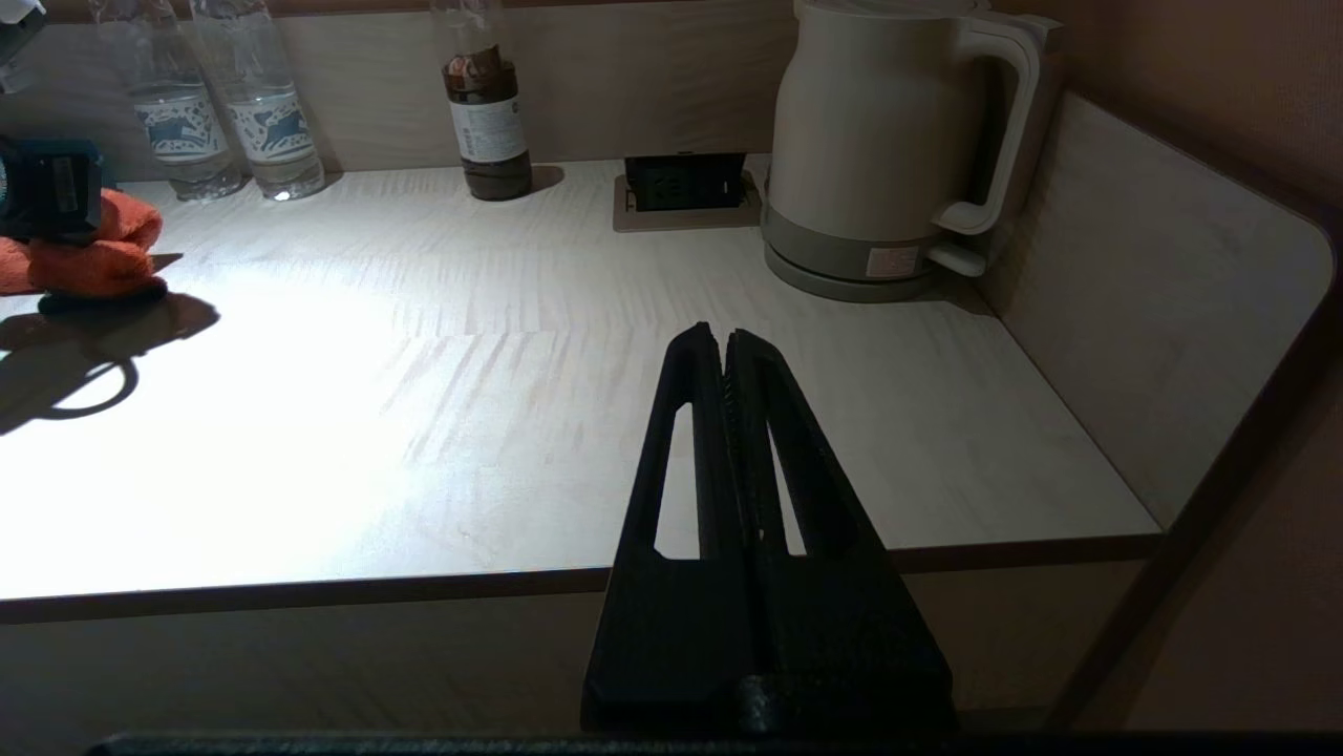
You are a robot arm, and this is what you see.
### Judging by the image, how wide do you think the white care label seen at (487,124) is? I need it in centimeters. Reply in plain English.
Side to side, the width of the white care label seen at (487,124) is about 5.9 centimeters.

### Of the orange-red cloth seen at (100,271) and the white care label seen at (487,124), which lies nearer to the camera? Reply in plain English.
Checking the orange-red cloth seen at (100,271) against the white care label seen at (487,124), the one with less depth is the orange-red cloth.

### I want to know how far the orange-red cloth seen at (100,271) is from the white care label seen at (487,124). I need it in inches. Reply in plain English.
The orange-red cloth seen at (100,271) and the white care label seen at (487,124) are 12.3 inches apart.

